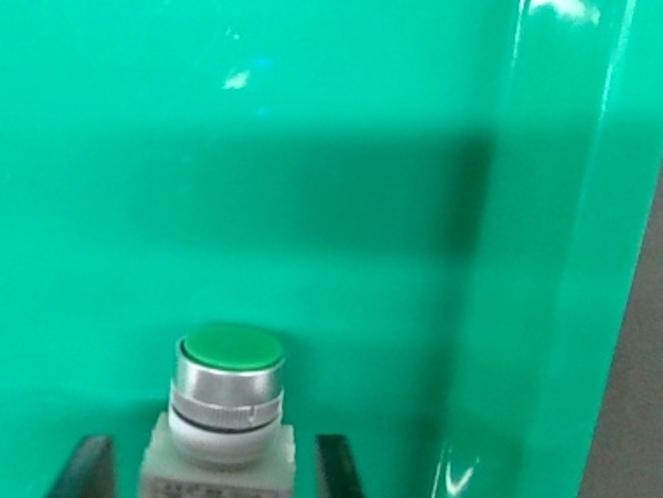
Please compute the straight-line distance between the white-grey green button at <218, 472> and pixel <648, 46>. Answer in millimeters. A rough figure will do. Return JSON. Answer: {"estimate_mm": 124}
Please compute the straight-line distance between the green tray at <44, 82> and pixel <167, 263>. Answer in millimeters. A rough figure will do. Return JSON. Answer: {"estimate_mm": 52}
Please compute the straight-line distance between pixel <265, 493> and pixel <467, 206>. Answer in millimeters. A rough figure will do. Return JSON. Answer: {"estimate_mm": 83}
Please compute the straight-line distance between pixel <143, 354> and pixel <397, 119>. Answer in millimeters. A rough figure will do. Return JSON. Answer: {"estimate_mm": 88}
